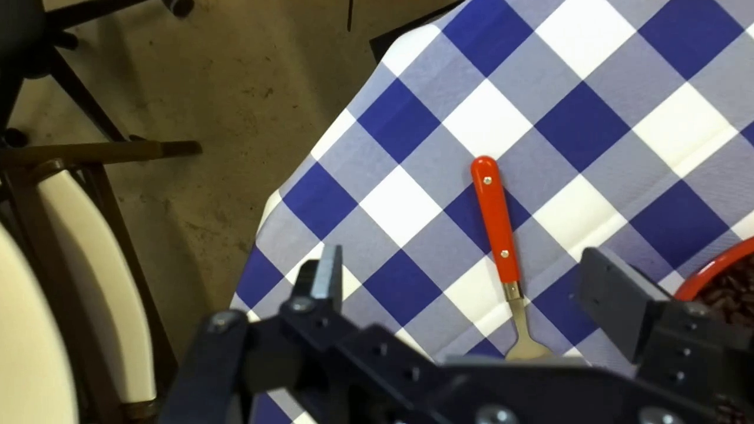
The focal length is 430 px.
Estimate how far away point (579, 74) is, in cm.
27.1
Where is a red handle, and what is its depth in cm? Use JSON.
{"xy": [485, 172], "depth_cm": 27.7}
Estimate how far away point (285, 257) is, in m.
0.32
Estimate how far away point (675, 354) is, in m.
0.09
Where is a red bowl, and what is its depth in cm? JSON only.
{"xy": [692, 286], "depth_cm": 22.5}
